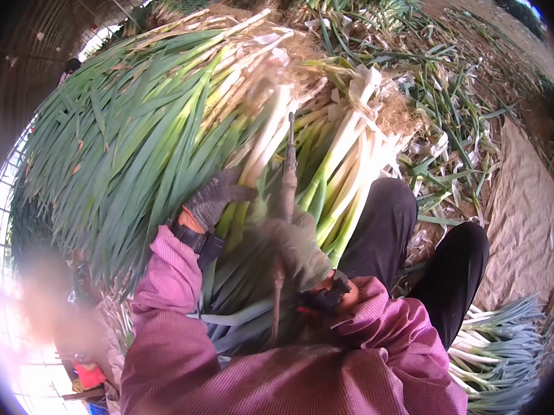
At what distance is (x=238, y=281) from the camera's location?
15.91 inches

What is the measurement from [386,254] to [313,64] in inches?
19.25

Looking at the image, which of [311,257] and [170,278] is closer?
[311,257]

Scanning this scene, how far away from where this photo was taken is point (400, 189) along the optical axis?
1.233 ft

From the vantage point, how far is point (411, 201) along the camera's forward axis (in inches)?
14.89

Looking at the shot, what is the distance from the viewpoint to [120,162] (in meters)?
0.36

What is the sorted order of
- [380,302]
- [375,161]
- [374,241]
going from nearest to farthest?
[380,302], [374,241], [375,161]

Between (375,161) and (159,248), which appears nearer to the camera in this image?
(159,248)

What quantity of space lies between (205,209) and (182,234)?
58 millimetres

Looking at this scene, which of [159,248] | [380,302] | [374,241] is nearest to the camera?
[380,302]

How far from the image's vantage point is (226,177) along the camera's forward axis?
364 mm

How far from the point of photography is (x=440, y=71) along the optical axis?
0.67 m

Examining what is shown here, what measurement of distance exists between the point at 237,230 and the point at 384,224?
11.16 inches

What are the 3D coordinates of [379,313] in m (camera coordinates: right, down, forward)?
(0.139, 0.145, 0.238)

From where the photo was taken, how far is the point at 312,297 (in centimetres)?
28.0

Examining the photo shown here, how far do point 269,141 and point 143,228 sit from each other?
0.39m

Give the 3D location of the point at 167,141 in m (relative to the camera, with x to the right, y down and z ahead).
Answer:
(-0.240, -0.143, 0.405)

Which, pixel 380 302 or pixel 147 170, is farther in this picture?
pixel 147 170

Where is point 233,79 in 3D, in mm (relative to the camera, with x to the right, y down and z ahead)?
(-107, -316, 448)

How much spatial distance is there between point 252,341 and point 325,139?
1.593ft

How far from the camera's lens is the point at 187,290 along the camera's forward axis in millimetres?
331

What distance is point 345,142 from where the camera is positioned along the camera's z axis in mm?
404

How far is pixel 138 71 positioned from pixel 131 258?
18.94 inches
